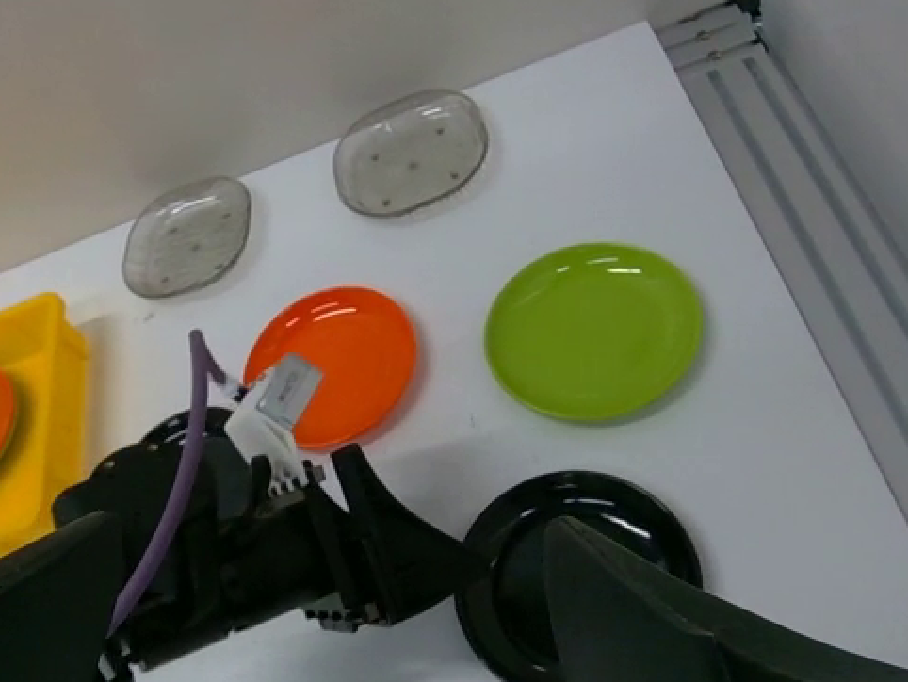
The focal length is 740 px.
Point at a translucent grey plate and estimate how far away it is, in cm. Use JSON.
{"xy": [419, 149], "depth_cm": 68.7}
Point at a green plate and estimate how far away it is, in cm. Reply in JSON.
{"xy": [594, 330], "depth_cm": 54.3}
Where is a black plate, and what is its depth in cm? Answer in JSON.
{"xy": [505, 620], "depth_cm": 47.6}
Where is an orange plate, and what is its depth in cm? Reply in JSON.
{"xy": [351, 330], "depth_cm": 62.3}
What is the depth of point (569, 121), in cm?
64.3
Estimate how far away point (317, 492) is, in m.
0.395
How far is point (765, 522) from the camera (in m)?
0.450
